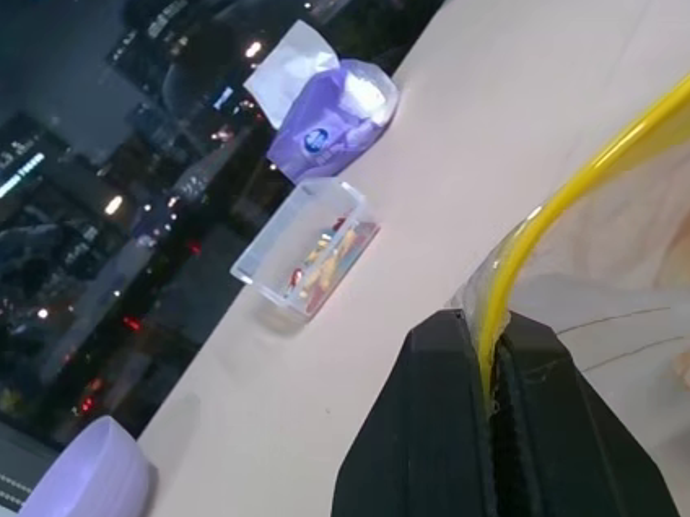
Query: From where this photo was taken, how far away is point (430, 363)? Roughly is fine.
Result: about 7 cm
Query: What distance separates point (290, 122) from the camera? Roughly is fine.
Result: about 56 cm
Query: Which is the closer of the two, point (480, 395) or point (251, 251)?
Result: point (480, 395)
